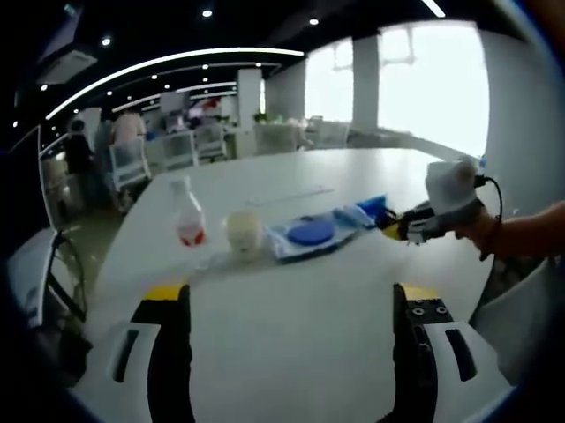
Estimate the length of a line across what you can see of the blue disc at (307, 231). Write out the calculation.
Real span ≈ 10.0 cm
Edge pixels: (289, 231), (334, 231)
Span in the image = 334 - 289 = 45 px
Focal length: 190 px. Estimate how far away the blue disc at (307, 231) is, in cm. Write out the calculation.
Depth = focal length * real span / span in the image = 190 * 10.0 / 45 = 42.2 cm
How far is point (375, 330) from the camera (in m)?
0.21
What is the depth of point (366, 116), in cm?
260.7
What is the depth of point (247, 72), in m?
4.39
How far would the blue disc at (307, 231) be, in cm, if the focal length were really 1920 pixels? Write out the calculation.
Depth = focal length * real span / span in the image = 1920 * 10.0 / 45 = 426.7 cm
